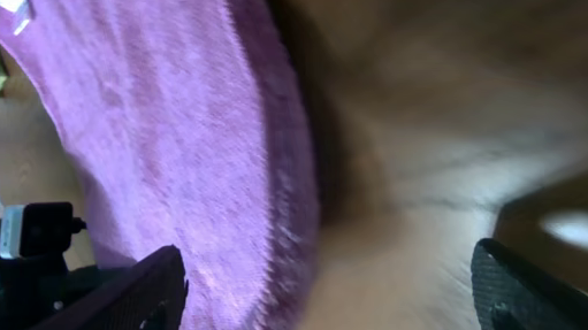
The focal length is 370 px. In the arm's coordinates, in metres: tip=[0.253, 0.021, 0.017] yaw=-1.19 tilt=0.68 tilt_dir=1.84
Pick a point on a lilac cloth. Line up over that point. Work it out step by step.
Lilac cloth: at (147, 51)
Spot straight below the gripper: (385, 215)
Error right in the picture ≈ -0.130 m
Error up in the picture ≈ 0.040 m
Picture right, in the arm's axes = (cos(yaw), sin(yaw)) = (cos(-1.19), sin(-1.19)) = (0.372, -0.928)
Picture up, in the arm's axes = (-sin(yaw), cos(yaw)) = (0.928, 0.372)
Move = error right × picture right + error up × picture up = -0.130 × (0.372, -0.928) + 0.040 × (0.928, 0.372) = (-0.011, 0.136) m
Goal = tip + move = (0.253, 0.021) + (-0.011, 0.136) = (0.242, 0.157) m
Distance to move = √((-0.011)² + 0.136²) = 0.136 m
Lined up before the move (within 0.02 m)? 0.136 ≥ 0.02, so no
